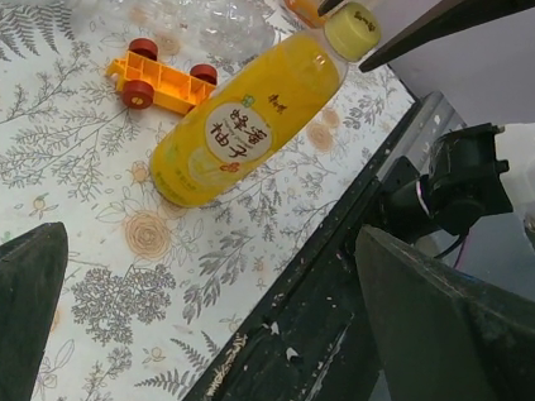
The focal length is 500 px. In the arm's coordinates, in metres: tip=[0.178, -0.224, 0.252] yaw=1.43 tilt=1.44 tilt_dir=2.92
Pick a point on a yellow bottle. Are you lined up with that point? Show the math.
Yellow bottle: at (249, 118)
Where the gripper would land if lowered straight down: (21, 359)
Offset right in the picture: about 0.085 m
Offset up in the picture: about 0.140 m
Picture right, in the arm's axes = (cos(yaw), sin(yaw)) = (cos(1.43), sin(1.43)) = (0.140, 0.990)
Picture up, in the arm's axes = (-sin(yaw), cos(yaw)) = (-0.990, 0.140)
Move = offset right * picture right + offset up * picture up = 0.085 * (0.140, 0.990) + 0.140 * (-0.990, 0.140) = (-0.127, 0.104) m
Target = tip + move = (0.178, -0.224) + (-0.127, 0.104) = (0.051, -0.120) m
Distance to move = sqrt((-0.127)^2 + 0.104^2) = 0.164 m
Lined up (within 0.02 m)? 0.164 >= 0.02, so no
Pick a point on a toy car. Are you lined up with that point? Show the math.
Toy car: at (148, 82)
Where the gripper would land if lowered straight down: (21, 359)
Offset right in the picture: about 0.050 m
Offset up in the picture: about 0.225 m
Picture right, in the arm's axes = (cos(yaw), sin(yaw)) = (cos(1.43), sin(1.43)) = (0.140, 0.990)
Picture up, in the arm's axes = (-sin(yaw), cos(yaw)) = (-0.990, 0.140)
Move = offset right * picture right + offset up * picture up = 0.050 * (0.140, 0.990) + 0.225 * (-0.990, 0.140) = (-0.216, 0.081) m
Target = tip + move = (0.178, -0.224) + (-0.216, 0.081) = (-0.038, -0.143) m
Distance to move = sqrt((-0.216)^2 + 0.081^2) = 0.231 m
Lined up (within 0.02 m)? 0.231 >= 0.02, so no
